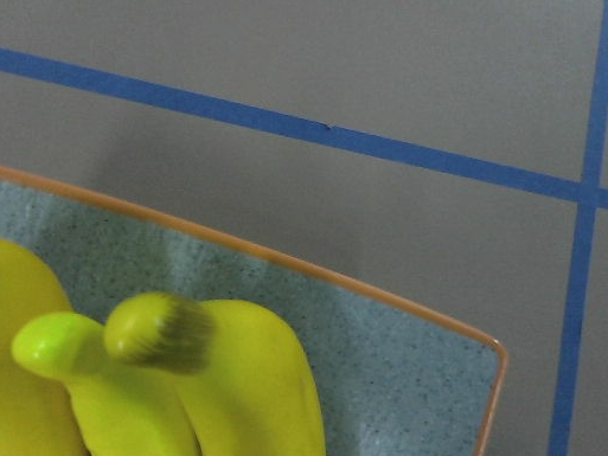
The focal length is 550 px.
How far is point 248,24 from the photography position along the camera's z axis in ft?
0.828

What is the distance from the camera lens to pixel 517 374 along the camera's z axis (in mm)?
256

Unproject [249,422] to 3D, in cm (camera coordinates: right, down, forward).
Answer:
(-1.5, 5.5, 15.7)

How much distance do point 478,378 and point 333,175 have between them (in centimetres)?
10.9

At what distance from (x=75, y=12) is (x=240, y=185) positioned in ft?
0.344

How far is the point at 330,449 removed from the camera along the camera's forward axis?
0.648 ft

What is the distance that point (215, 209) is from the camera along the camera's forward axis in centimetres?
24.4

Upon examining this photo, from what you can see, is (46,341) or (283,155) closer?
(46,341)

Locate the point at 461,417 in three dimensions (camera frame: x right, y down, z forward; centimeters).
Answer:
(5.5, 6.6, 19.1)

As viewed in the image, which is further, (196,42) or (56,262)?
(196,42)

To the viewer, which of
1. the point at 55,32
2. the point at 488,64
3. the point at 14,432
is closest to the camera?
the point at 14,432

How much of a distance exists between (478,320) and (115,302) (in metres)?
0.161

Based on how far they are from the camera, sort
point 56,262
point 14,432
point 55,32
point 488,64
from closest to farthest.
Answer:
point 14,432 → point 56,262 → point 55,32 → point 488,64

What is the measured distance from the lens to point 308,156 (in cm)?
25.1

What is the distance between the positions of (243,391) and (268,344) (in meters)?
0.014

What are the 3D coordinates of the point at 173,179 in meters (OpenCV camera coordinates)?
(-0.057, -0.021, 0.242)

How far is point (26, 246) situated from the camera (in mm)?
179

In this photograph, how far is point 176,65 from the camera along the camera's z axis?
246mm

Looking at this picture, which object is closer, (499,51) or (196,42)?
(196,42)

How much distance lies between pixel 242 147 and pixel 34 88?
0.300 ft

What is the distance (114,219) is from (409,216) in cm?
13.4

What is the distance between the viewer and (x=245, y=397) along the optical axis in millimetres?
153

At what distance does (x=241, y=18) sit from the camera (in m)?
0.252
